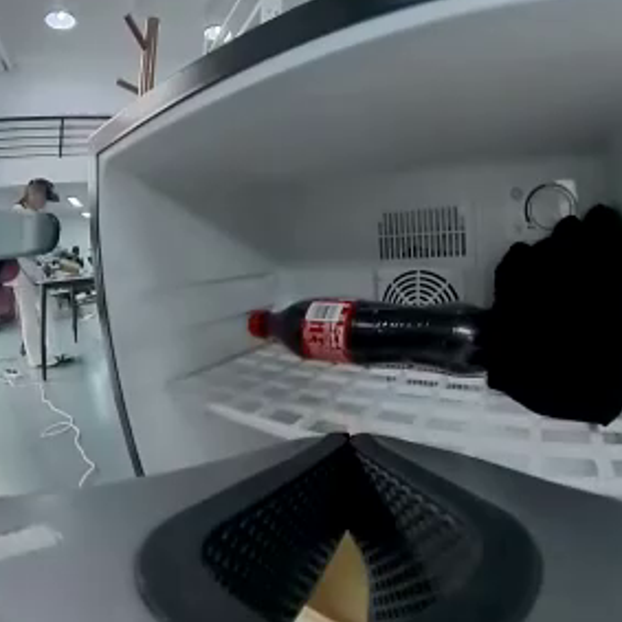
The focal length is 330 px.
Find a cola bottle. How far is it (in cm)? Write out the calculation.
Position in the image: (374, 332)
Edge pixels: (367, 365), (369, 301)
Size in pixels = sqrt((369 - 367)^2 + (365 - 301)^2) = 64 px
True size: about 5.5 cm
Depth = focal length * true size / size in pixels = 330 * 5.5 / 64 = 28.4 cm
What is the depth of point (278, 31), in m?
0.126
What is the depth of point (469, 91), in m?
0.148
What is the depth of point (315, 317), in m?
0.294
